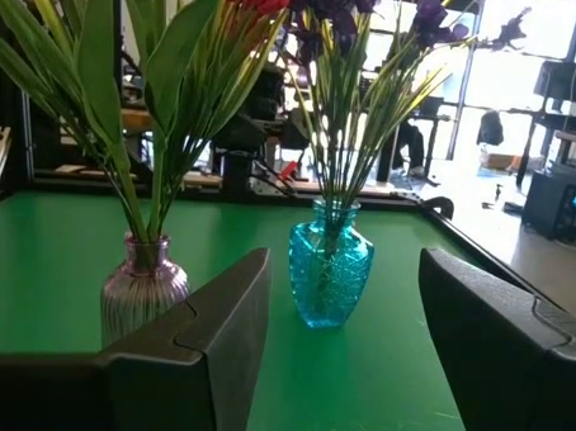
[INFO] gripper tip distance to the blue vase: 27.7 centimeters
